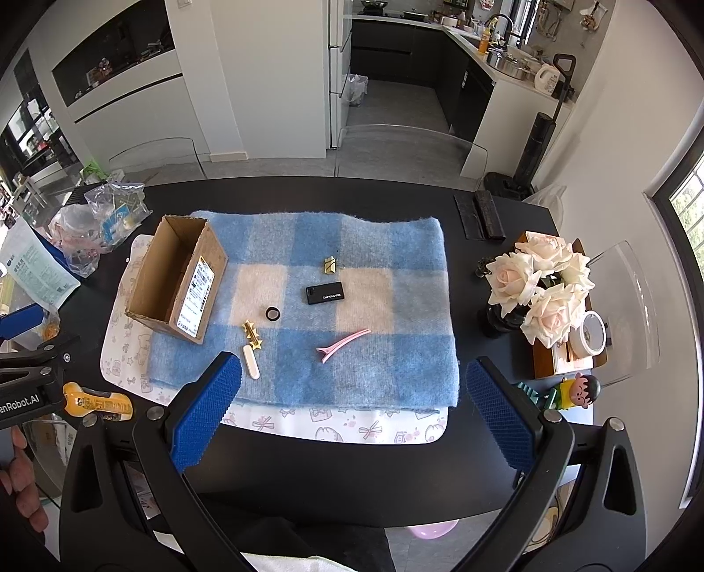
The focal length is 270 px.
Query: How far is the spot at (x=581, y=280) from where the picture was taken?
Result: around 0.32 metres
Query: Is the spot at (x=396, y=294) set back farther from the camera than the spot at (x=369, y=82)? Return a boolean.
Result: false
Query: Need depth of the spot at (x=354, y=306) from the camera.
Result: around 0.49 metres
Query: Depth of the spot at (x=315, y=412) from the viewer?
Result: around 0.43 metres
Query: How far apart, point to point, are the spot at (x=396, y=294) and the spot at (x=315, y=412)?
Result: around 0.26 metres
